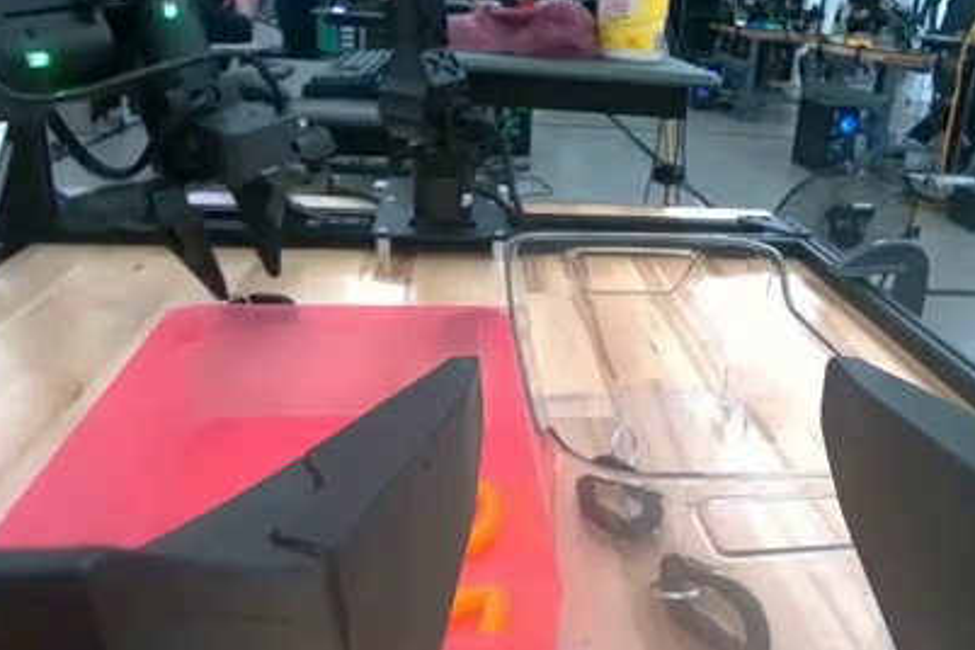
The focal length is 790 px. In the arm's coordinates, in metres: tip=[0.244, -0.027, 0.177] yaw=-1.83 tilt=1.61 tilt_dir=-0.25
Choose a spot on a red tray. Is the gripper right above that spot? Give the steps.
Red tray: at (243, 384)
Where the gripper would land: below the image
Offset right in the image ≈ -0.190 m
Offset up in the image ≈ 0.300 m
Image right, in the arm's axes = (cos(yaw), sin(yaw)) = (cos(-1.83), sin(-1.83)) = (-0.256, -0.967)
Image up, in the arm's axes = (-sin(yaw), cos(yaw)) = (0.967, -0.256)
Move = offset right × image right + offset up × image up = -0.190 × (-0.256, -0.967) + 0.300 × (0.967, -0.256) = (0.339, 0.107) m
Goal = tip + move = (0.244, -0.027) + (0.339, 0.107) = (0.583, 0.080) m
Distance to move = √(0.339² + 0.107²) = 0.355 m
Lined up (within 0.02 m)? 0.355 ≥ 0.02, so no
